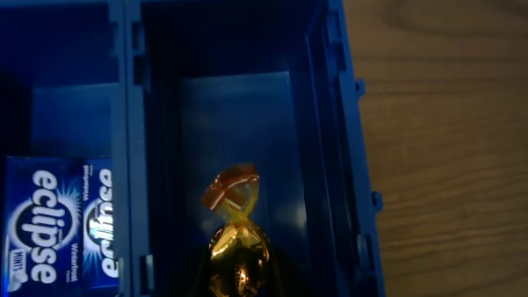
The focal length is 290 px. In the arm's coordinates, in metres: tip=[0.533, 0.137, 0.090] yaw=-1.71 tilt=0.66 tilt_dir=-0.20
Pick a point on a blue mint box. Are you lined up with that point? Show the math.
Blue mint box: pixel (42, 245)
Where the gripper would land if lowered straight down: (246, 244)
Error right in the image ≈ -0.109 m
Error up in the image ≈ -0.011 m
Image right, in the arm's axes = (cos(yaw), sin(yaw)) = (cos(-1.71), sin(-1.71)) = (-0.139, -0.990)
Image up, in the arm's axes = (-sin(yaw), cos(yaw)) = (0.990, -0.139)
Move = error right × image right + error up × image up = -0.109 × (-0.139, -0.990) + (-0.011) × (0.990, -0.139) = (0.004, 0.109) m
Target = tip + move = (0.533, 0.137) + (0.004, 0.109) = (0.537, 0.246) m
Length of the move = √(0.004² + 0.109²) = 0.109 m
Lined up (within 0.02 m)? 0.109 ≥ 0.02, so no
